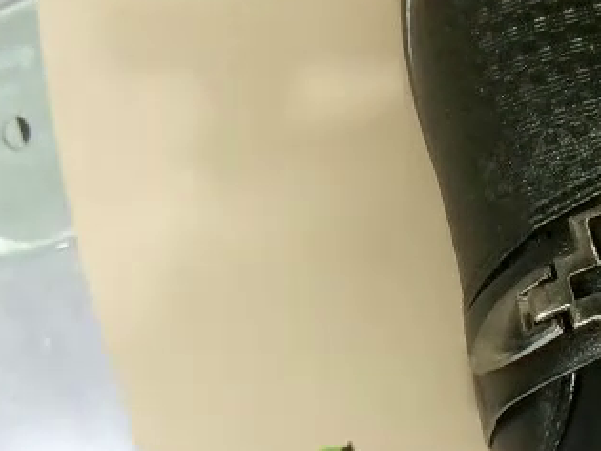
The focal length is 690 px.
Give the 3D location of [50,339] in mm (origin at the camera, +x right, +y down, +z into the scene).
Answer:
(-479, 206, 1249)

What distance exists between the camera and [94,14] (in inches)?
6.59

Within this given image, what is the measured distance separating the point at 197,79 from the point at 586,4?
0.319ft

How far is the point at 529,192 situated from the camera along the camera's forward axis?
0.376ft

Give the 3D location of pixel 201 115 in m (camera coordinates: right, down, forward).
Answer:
(-0.025, -0.028, 0.173)

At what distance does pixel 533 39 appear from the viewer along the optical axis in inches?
4.44

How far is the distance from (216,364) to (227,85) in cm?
7.7

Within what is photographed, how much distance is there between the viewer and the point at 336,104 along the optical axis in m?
0.17

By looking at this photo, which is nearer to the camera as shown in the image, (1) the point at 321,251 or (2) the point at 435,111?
(2) the point at 435,111

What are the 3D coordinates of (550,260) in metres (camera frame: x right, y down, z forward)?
(0.041, 0.006, 0.108)

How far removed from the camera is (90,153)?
178mm

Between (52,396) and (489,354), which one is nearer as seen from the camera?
(489,354)

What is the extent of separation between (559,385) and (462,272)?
0.129ft

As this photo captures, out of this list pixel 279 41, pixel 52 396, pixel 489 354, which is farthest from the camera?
pixel 52 396

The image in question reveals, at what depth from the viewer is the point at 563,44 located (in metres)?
0.11

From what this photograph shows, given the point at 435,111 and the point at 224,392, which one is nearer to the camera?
the point at 435,111

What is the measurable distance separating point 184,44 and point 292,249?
0.06 metres

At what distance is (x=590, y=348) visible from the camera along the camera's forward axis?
9.9cm

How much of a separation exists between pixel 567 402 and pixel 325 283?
88 millimetres

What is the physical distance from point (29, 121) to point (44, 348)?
2.272ft

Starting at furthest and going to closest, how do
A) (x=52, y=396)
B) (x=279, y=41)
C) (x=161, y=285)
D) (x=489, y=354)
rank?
(x=52, y=396)
(x=161, y=285)
(x=279, y=41)
(x=489, y=354)

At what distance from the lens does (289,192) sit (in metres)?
0.18

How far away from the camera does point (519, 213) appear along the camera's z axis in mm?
117
